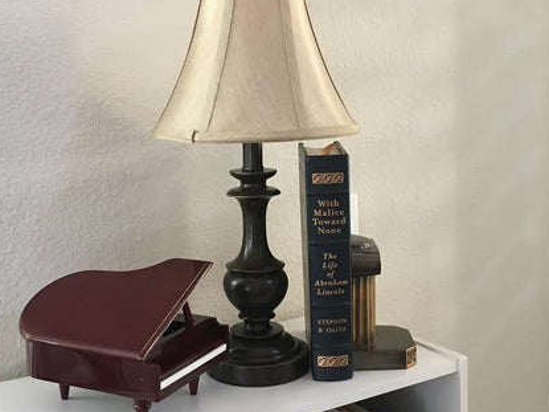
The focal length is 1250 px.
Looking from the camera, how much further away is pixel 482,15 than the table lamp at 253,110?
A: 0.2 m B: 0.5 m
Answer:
B
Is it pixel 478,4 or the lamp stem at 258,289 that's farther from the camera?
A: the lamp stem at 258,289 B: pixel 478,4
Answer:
B
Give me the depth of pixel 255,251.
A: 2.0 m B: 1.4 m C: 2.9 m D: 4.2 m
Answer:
B
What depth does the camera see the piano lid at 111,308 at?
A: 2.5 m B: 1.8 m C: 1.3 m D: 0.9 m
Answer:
C
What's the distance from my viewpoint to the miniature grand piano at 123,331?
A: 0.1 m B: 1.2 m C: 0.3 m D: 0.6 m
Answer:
B
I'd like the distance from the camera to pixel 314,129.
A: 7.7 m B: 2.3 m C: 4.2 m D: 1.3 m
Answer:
D
